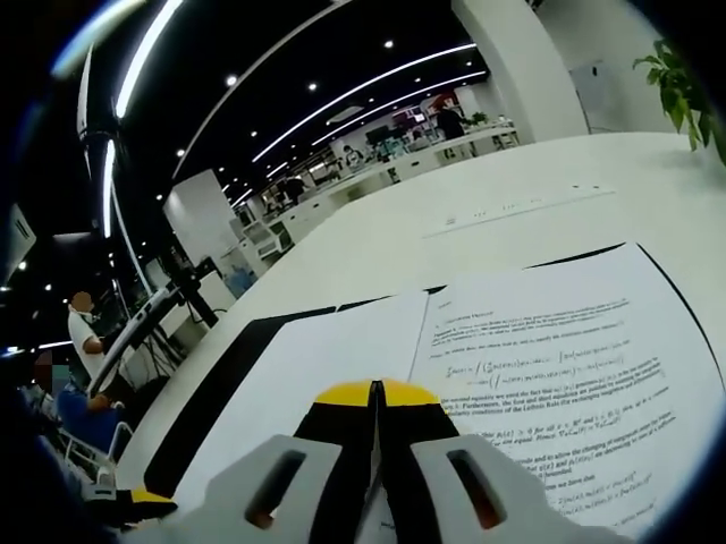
Could you check which is nearer to the camera, the spot at (199,254) or the spot at (524,399)? the spot at (524,399)
Quick one: the spot at (269,231) nearer the lens than the spot at (192,231)? (Y/N) Y
What's the depth of the spot at (444,297) in this frame in m? about 0.184 metres
What distance is there between the spot at (555,211) and the spot at (192,231) in m? about 4.828 metres
At what distance from the camera does the spot at (271,353) appear in m? about 0.245 metres
How far away does the spot at (555,211) sit from the point where this was shot in m? about 0.222 metres
What distance is there between the spot at (444,297) and the spot at (271,353) in m? about 0.193 metres
